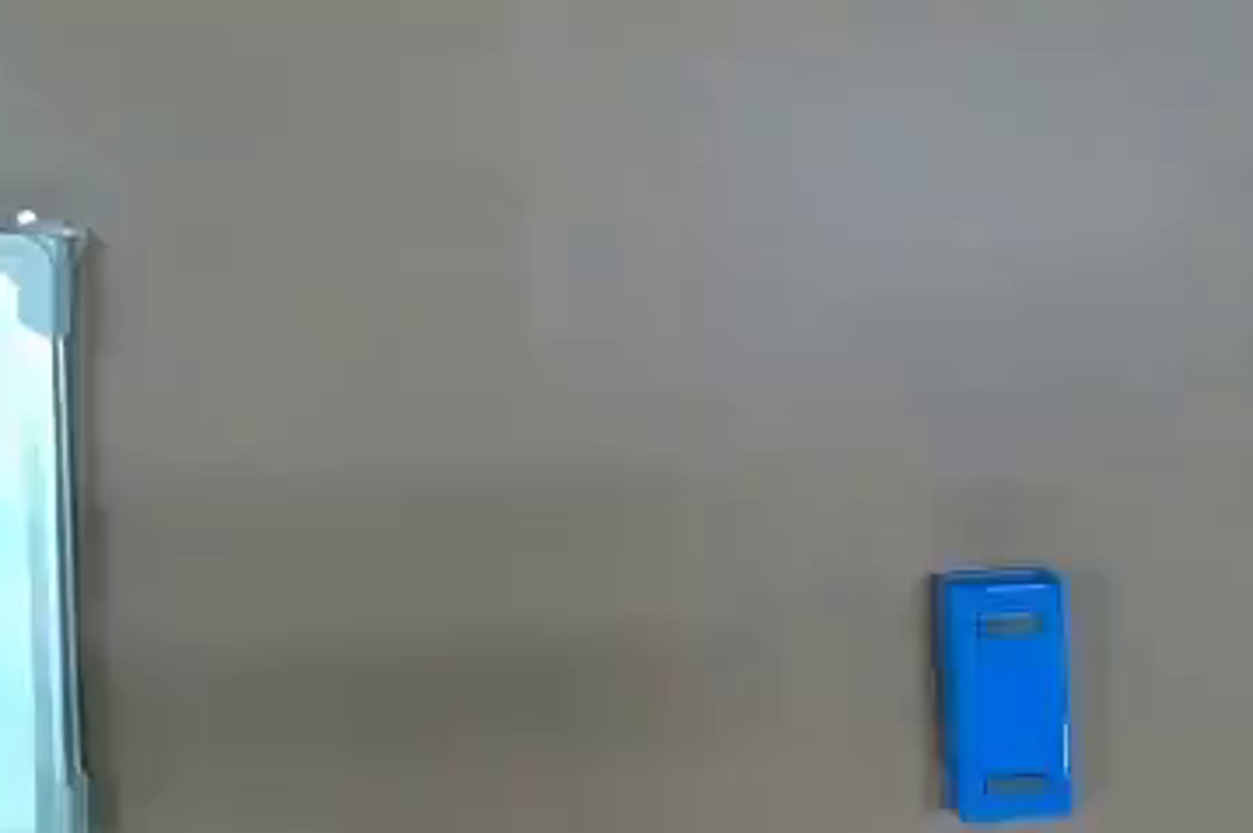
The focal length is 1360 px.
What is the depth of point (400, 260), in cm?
61.6
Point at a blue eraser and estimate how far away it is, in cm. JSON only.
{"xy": [1002, 624], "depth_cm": 59.7}
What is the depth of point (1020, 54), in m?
0.614
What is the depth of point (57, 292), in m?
0.602
